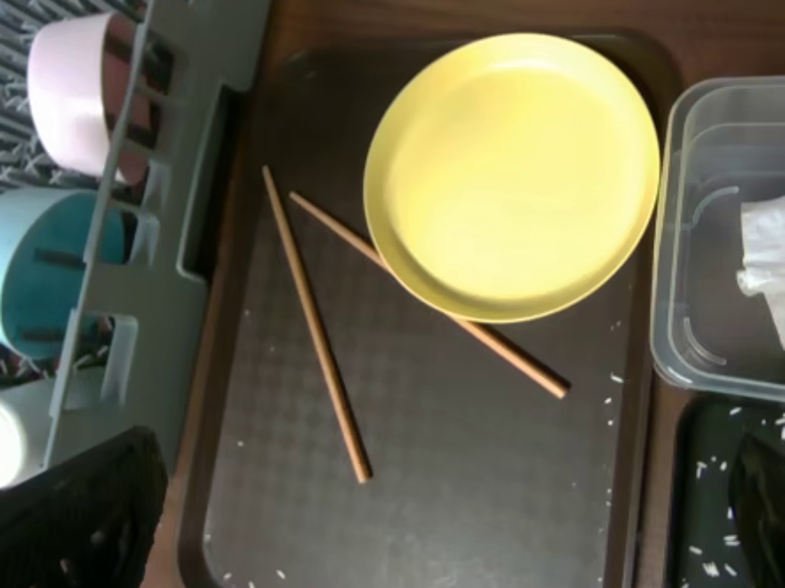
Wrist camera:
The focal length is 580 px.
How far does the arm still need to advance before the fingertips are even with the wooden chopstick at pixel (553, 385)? 0.211 metres.
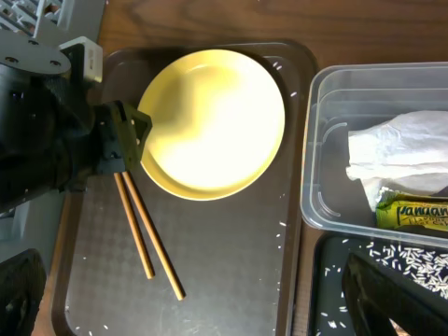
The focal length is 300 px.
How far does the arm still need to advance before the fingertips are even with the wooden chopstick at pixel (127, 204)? 0.265 metres.
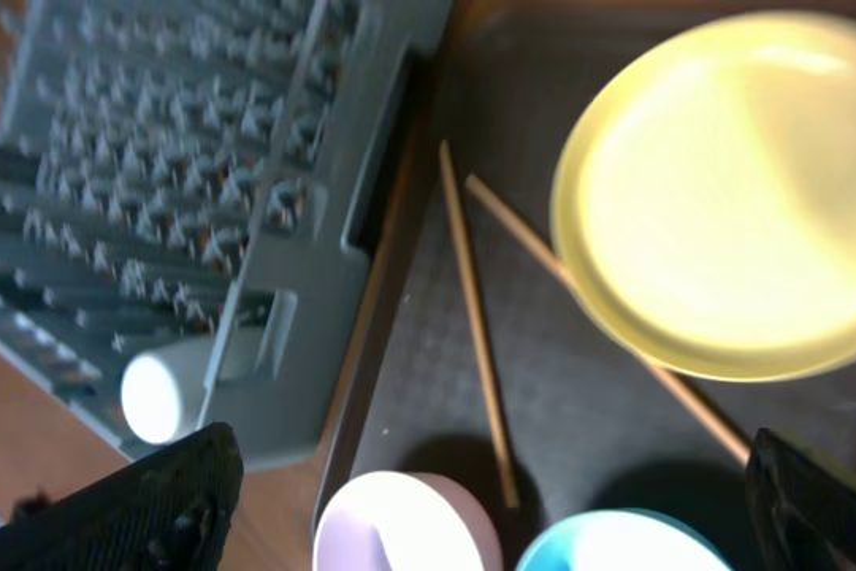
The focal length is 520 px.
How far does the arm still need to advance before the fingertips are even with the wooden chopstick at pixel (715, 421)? 0.140 metres.
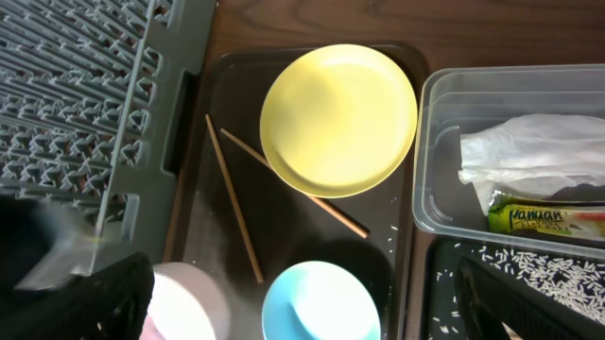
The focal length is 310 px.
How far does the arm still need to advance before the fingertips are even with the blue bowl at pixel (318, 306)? 0.174 metres.
